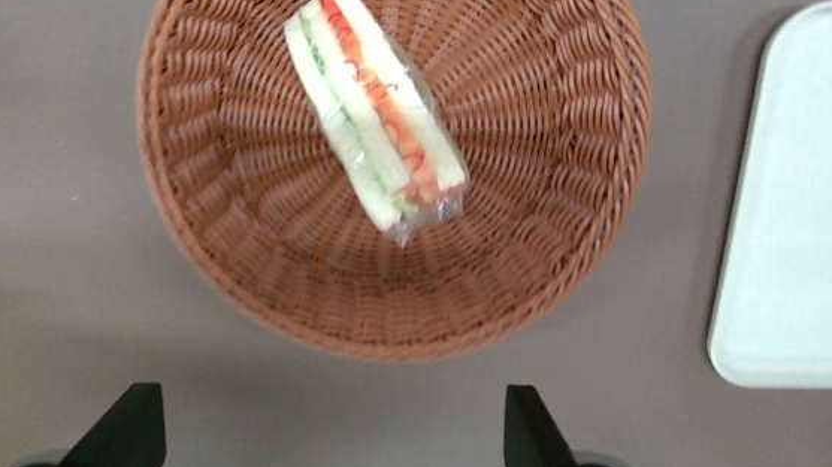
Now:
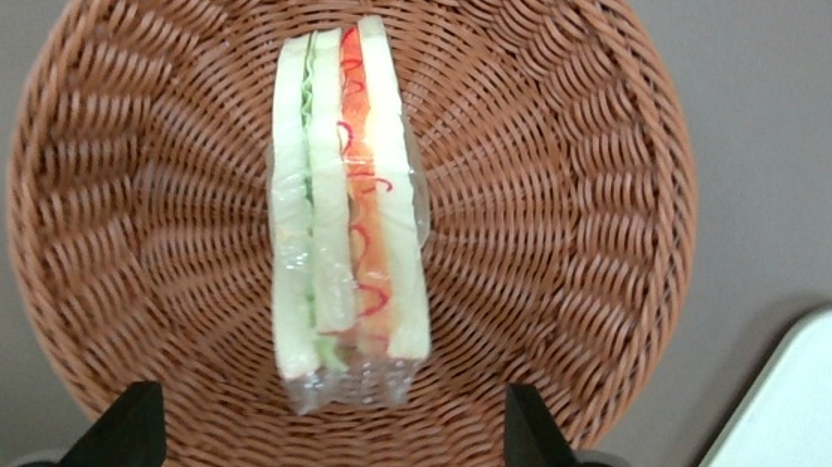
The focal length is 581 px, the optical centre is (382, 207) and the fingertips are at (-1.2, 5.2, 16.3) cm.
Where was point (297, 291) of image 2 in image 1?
[368, 177]
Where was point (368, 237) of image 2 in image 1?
[396, 125]
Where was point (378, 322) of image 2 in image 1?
[425, 172]
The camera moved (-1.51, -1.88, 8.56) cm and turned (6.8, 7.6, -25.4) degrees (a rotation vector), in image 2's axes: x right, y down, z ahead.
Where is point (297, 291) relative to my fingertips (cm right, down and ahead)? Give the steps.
In image 1: (368, 177)
Lens distortion: small
Corrected for the turn = (368, 177) rotated by (-6.8, -7.6, 25.4) degrees = (292, 224)
Disparity in y = 224 − 291 = -67 px
Pixels from centre = 224 − 207 = 17 px
Depth = (focal length × move down − pixels from centre × move ahead) ÷ disparity = (581 × (-1.88) − 17 × 8.56) ÷ (-67) = (-1092.28 − 145.52) ÷ (-67) = -1237.8 ÷ (-67) = 18.5 cm
Right of the camera = (x − centre x) × depth ÷ focal length = (297 − 382) × 18.5 ÷ 581 = -2.7 cm
Down from the camera = (y − centre y) × depth ÷ focal length = (291 − 207) × 18.5 ÷ 581 = 2.7 cm
Offset = (right, down, depth) − fingertips = (-2.7, 2.7, 18.5) − (-1.2, 5.2, 16.3) = (-1.5, -2.5, 2.2) cm
Between the fingers? no
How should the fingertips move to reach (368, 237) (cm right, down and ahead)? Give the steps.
In image 1: (396, 125)
Lens distortion: small
Corrected for the turn = (396, 125) rotated by (-6.8, -7.6, 25.4) degrees = (340, 189)
Disparity in y = 189 − 237 = -48 px
Pixels from centre = 189 − 207 = -18 px
Depth = (focal length × move down − pixels from centre × move ahead) ÷ disparity = (581 × (-1.88) − (-18) × 8.56) ÷ (-48) = (-1092.28 − (-154.08)) ÷ (-48) = -938.2 ÷ (-48) = 19.5 cm
Right of the camera = (x − centre x) × depth ÷ focal length = (368 − 382) × 19.5 ÷ 581 = -0.5 cm
Down from the camera = (y − centre y) × depth ÷ focal length = (237 − 207) × 19.5 ÷ 581 = 1.0 cm
Offset = (right, down, depth) − fingertips = (-0.5, 1.0, 19.5) − (-1.2, 5.2, 16.3) = (0.7, -4.2, 3.2) cm
Between the fingers? no
